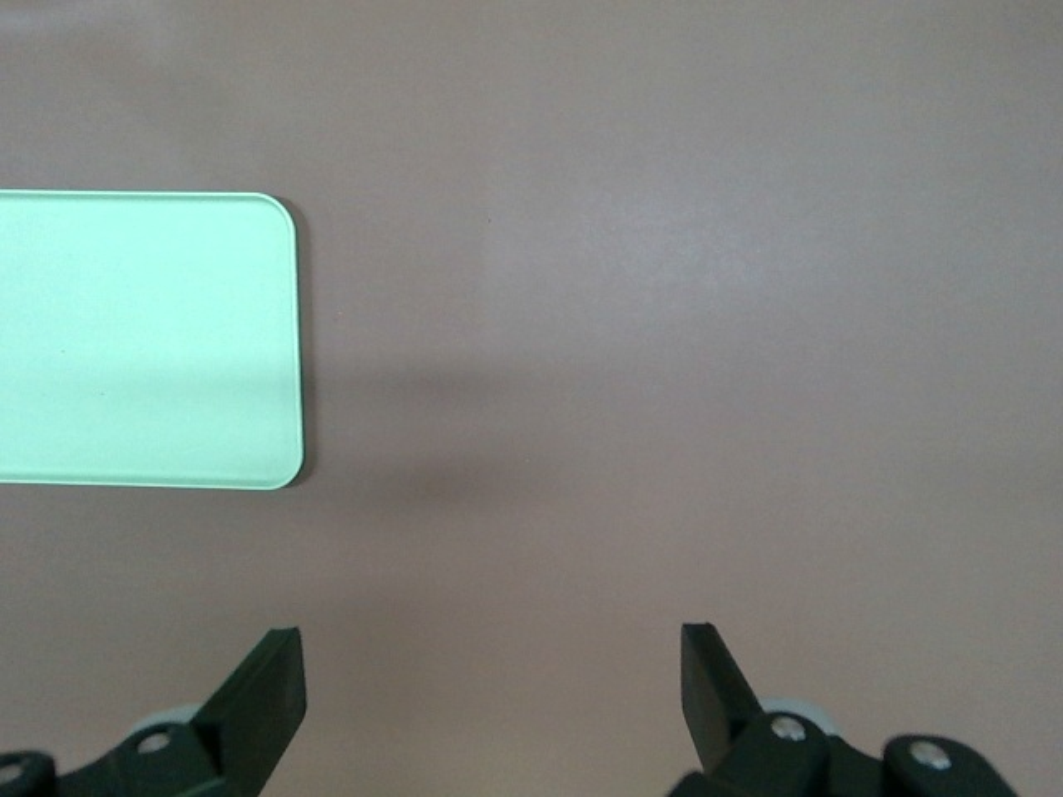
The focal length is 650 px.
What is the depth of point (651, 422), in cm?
58.0
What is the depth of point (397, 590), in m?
0.613
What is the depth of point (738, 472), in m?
0.583
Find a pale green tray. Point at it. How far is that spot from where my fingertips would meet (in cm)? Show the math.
Where the fingertips would meet: pixel (493, 635), depth ≈ 16.4 cm
Pale green tray: pixel (150, 306), depth ≈ 57.4 cm
Ahead = object depth - fingertip depth = 57.4 - 16.4 = 41.0 cm
Right of the fingertips ≈ -33.6 cm
Down from the fingertips ≈ -14.5 cm
Total distance = √(ahead² + right² + down²) = √(41.0² + (-33.6)² + (-14.5)²) = 55.0 cm
